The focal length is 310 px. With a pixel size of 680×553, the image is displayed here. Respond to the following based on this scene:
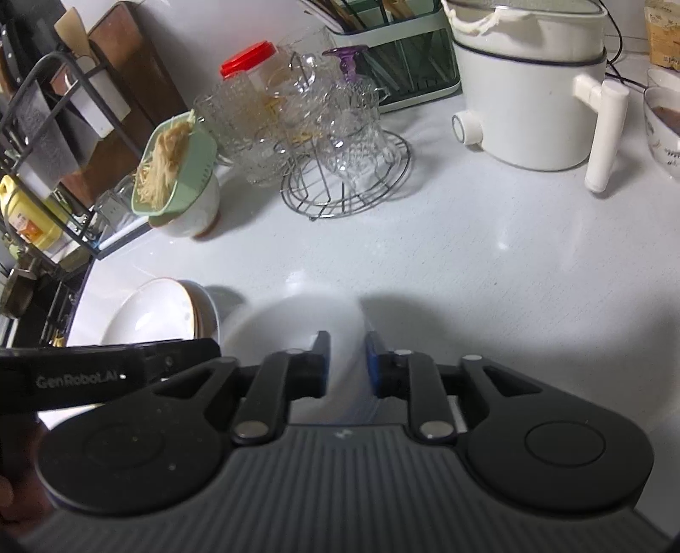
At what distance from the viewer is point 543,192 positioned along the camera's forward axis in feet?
0.900

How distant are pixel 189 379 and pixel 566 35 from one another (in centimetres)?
32.3

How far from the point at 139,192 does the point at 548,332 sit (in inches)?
20.31

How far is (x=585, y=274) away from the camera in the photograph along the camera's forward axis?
21.4cm

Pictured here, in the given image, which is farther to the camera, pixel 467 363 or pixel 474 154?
pixel 474 154

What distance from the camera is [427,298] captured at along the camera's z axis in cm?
25.9

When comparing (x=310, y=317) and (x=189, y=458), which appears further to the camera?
(x=310, y=317)

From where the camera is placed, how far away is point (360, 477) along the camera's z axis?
0.044m

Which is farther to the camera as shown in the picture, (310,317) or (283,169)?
(283,169)

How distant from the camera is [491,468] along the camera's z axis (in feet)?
0.139

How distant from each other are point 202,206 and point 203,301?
5.79 inches

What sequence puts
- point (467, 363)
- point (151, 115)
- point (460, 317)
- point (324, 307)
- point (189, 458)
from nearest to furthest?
point (189, 458)
point (467, 363)
point (324, 307)
point (460, 317)
point (151, 115)

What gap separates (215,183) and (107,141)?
29.9 centimetres

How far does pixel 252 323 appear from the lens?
17.9cm

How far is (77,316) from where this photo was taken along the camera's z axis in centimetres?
46.1

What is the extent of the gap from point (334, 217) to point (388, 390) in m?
0.272

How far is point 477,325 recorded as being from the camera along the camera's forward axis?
0.755 feet

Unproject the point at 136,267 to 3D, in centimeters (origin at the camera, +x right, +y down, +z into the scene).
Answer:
(-35.7, 1.1, 45.6)

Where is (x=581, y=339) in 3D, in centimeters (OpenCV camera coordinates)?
(18.5, 6.1, 18.9)

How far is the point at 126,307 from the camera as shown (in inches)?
12.56

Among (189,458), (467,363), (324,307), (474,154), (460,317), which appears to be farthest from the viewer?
(474,154)

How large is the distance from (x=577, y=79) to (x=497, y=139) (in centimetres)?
12.1

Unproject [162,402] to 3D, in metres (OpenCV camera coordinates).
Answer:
(-0.044, 0.034, 0.061)
